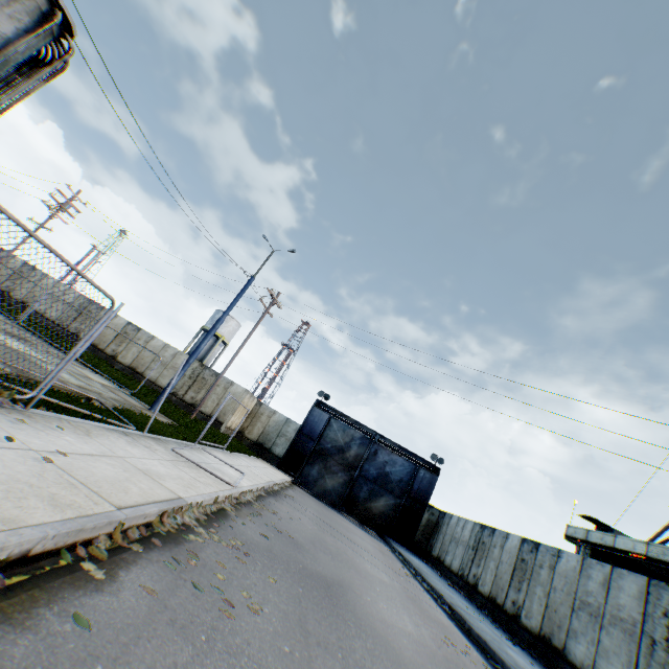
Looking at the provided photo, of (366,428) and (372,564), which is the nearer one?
(372,564)

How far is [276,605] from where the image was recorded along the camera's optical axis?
4379 mm

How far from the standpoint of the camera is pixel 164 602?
3.14m

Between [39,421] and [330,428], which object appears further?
[330,428]

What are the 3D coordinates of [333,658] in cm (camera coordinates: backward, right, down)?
(-395, -1, 382)

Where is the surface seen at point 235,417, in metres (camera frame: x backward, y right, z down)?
(-24.41, -7.21, 6.06)

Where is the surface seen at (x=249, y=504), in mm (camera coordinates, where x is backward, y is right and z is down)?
(-9180, -2338, 4662)

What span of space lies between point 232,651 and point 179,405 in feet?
75.9

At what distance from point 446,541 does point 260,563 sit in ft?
65.7

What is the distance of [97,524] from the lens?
11.1ft

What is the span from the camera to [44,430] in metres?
4.96

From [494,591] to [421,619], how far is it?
357 inches

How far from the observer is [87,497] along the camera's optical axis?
147 inches

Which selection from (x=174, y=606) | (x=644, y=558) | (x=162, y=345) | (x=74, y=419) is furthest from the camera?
(x=162, y=345)

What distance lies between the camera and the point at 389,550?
18.2 m

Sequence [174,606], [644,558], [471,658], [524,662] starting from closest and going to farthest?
1. [174,606]
2. [471,658]
3. [524,662]
4. [644,558]

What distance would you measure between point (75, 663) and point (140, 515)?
226cm

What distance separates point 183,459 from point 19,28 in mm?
9594

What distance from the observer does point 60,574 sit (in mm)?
2721

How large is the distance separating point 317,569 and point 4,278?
114 ft

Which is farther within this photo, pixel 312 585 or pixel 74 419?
pixel 74 419

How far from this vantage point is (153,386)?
24.2 m

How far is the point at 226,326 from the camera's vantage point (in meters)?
45.4
